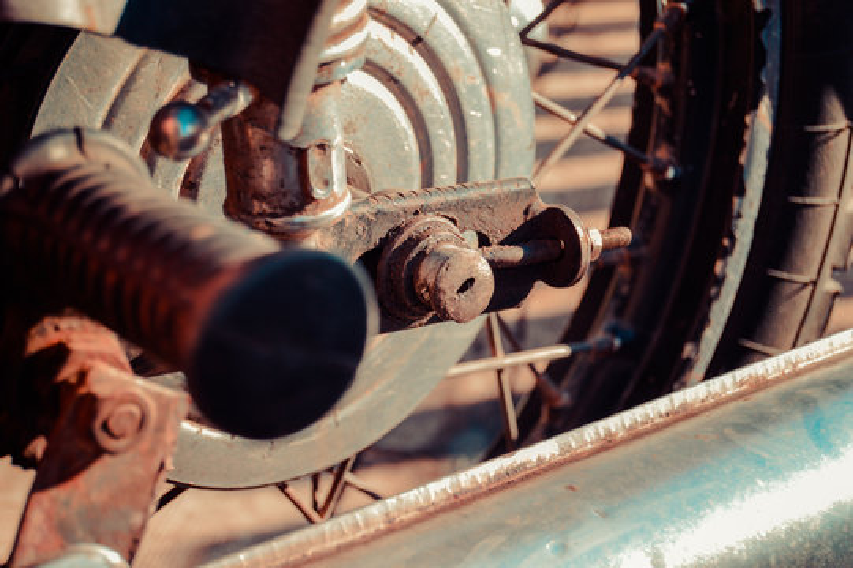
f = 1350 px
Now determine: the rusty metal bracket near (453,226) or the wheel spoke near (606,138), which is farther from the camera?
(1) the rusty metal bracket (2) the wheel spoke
(2)
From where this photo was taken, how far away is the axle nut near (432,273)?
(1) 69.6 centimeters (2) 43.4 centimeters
(2)
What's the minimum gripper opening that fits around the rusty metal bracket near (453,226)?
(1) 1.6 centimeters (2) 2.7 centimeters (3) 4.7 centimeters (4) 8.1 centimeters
(3)
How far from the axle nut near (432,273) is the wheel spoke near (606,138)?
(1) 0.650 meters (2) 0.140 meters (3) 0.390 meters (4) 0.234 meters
(4)
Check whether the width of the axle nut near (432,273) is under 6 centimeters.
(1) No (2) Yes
(2)
